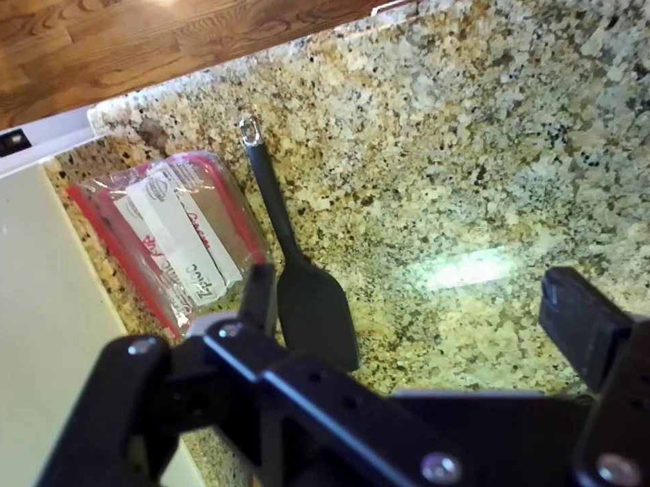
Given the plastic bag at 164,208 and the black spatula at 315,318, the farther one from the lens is the black spatula.
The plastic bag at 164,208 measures 157 mm across.
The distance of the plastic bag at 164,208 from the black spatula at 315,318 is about 236 mm.
